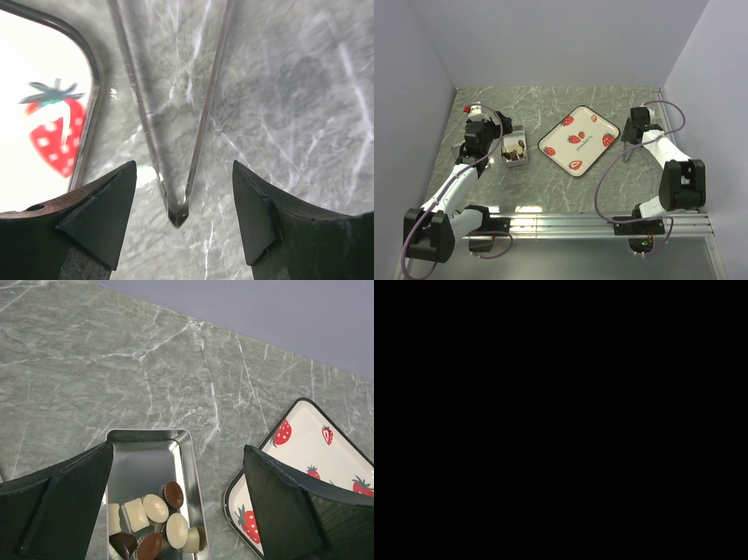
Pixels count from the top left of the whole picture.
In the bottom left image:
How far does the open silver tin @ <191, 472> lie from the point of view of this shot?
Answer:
12.7 in
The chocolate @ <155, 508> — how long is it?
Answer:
1.6 in
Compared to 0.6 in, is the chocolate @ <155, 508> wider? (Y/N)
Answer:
Y
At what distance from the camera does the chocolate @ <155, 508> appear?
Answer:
11.5 in
